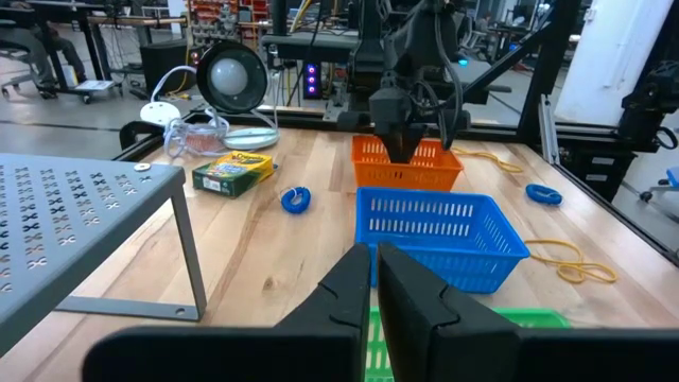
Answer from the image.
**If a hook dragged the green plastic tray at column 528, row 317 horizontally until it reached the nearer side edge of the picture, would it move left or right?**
right

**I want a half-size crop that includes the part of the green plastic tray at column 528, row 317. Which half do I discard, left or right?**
left

